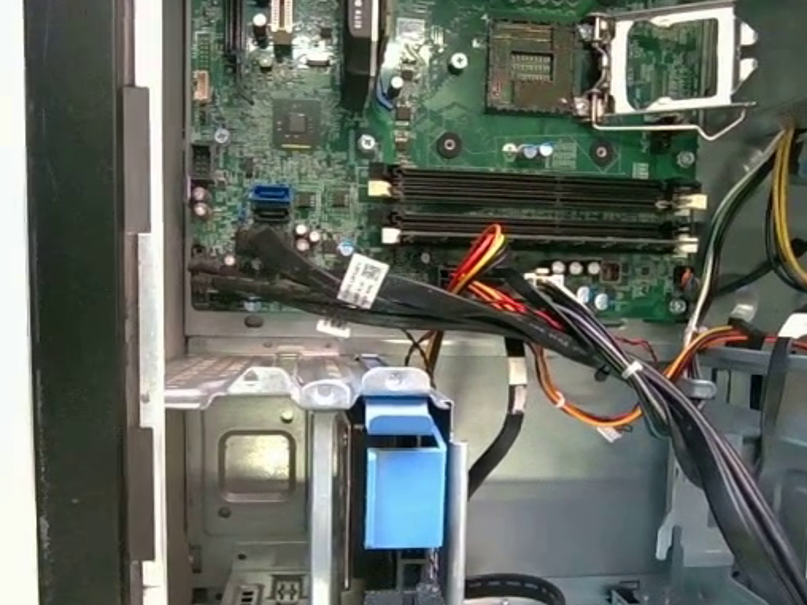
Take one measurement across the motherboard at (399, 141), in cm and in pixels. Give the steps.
Actual span ≈ 24.1 cm
Edge pixels: (191, 139), (697, 145)
Span in pixels = sqrt((697 - 191)^2 + (145 - 139)^2) = 506 px
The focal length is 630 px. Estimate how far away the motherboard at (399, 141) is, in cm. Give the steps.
Distance = focal length * actual span / span in pixels = 630 * 24.1 / 506 = 30.0 cm
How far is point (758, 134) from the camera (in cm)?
30.6
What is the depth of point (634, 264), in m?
0.309
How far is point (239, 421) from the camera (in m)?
0.310
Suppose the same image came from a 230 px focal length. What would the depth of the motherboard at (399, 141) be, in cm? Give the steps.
Distance = focal length * actual span / span in pixels = 230 * 24.1 / 506 = 11.0 cm
